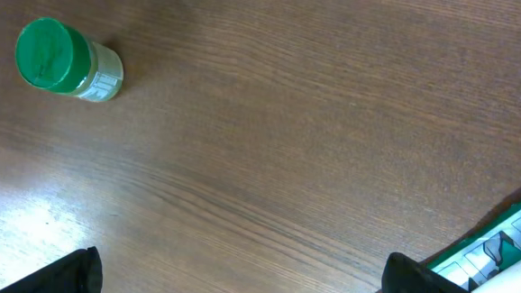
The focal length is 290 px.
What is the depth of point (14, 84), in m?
0.381
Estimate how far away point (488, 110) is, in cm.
27.0
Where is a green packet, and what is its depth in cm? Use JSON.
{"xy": [484, 255], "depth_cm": 26.5}
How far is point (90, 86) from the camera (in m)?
0.299
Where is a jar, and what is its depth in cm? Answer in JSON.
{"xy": [68, 66], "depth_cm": 26.9}
